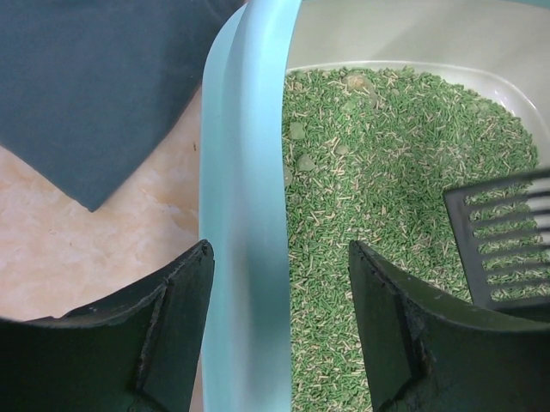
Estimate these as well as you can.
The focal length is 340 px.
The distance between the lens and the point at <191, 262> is 11.6 cm.
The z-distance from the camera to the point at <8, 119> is 25.5 cm.
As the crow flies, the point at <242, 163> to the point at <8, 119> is 23.0 cm.
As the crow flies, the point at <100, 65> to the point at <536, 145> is 39.2 cm.
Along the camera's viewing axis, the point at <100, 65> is 25.8 cm out.
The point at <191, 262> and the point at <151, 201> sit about 18.5 cm from each other.
